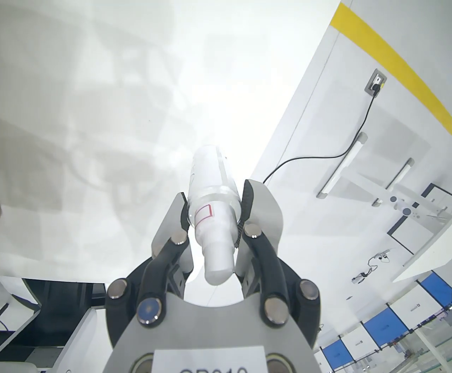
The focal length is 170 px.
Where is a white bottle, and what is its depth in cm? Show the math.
Position in the image: (214, 200)
Endpoints: (189, 216), (240, 213)
Apparent span = √((240 − 189)² + (216 − 213)²) = 51 px
Actual span ≈ 3.3 cm
Distance = focal length × actual span / apparent span = 170 × 3.3 / 51 = 11.0 cm
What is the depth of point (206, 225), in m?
0.10
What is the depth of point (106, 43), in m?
0.15
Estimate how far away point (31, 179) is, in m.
0.20
